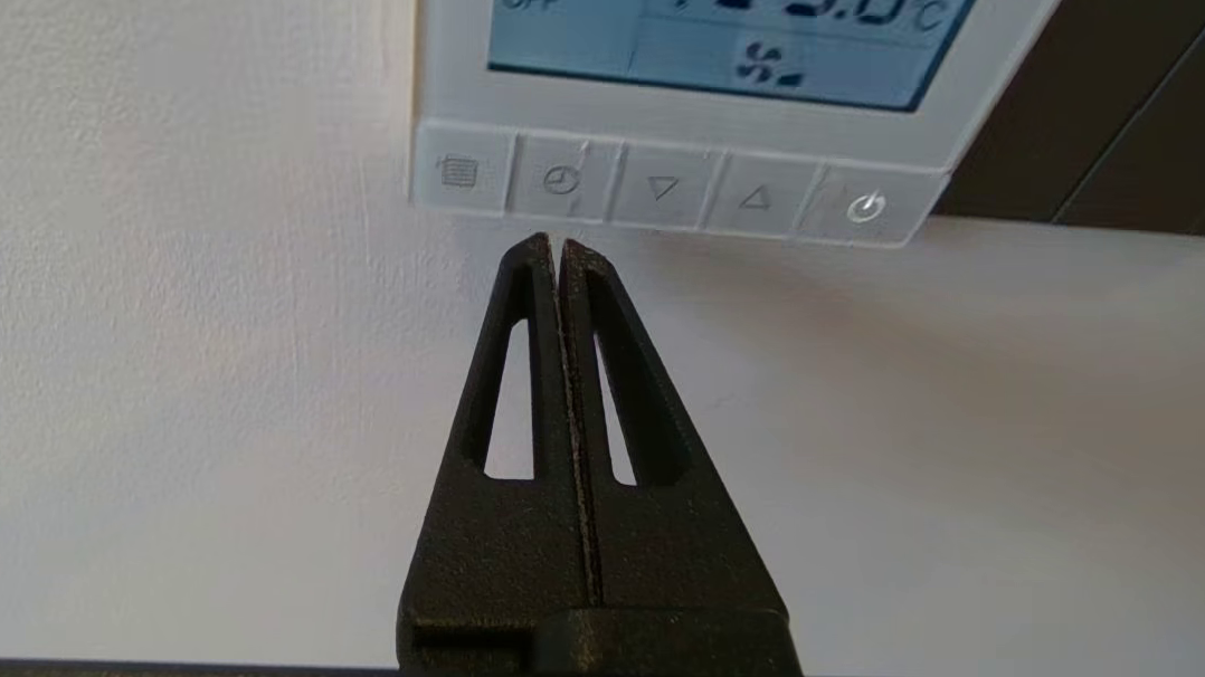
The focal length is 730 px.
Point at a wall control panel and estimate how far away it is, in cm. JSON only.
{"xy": [674, 41], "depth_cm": 10.0}
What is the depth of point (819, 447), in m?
0.183
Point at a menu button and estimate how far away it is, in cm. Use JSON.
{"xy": [458, 172], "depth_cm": 11.3}
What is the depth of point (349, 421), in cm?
17.6
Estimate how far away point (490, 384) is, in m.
0.099
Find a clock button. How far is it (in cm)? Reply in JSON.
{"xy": [562, 180], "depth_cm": 11.4}
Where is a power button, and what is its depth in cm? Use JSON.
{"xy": [866, 206], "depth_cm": 11.7}
